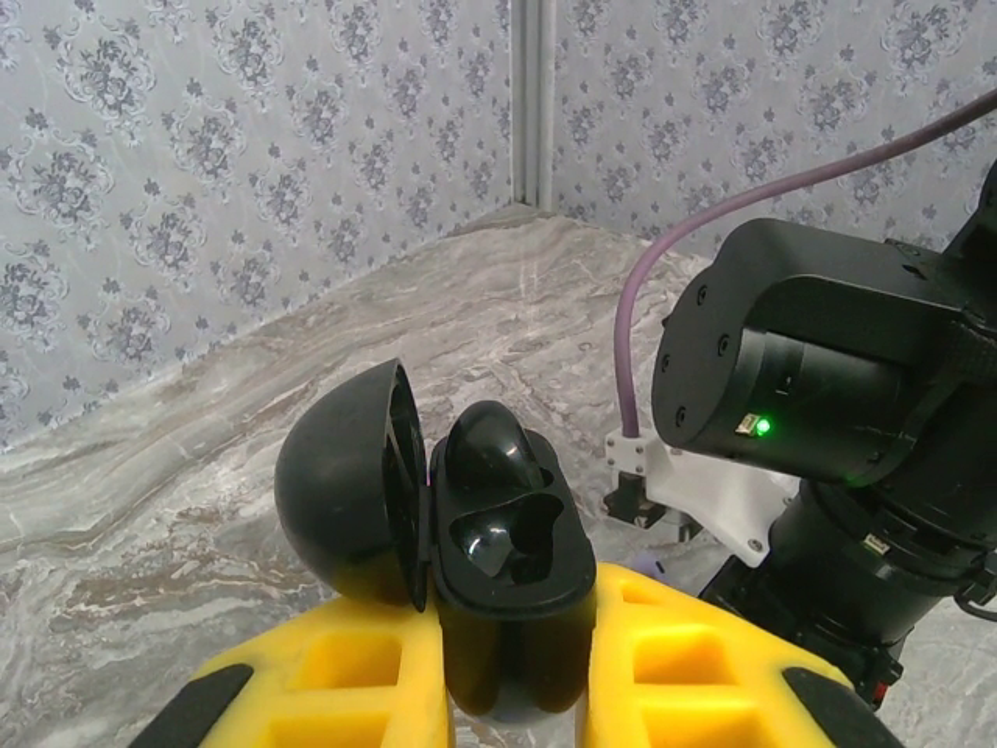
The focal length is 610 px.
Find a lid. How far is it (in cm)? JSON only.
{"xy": [351, 491], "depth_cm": 6.6}
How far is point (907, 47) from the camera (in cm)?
54.4
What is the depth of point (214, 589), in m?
0.360
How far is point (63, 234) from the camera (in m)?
0.456
